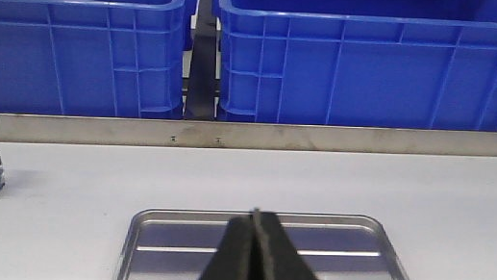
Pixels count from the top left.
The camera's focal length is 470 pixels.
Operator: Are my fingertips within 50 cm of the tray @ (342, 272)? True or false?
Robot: true
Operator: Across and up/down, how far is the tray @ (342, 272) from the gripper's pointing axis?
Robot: right by 7.8 cm; down by 19.0 cm
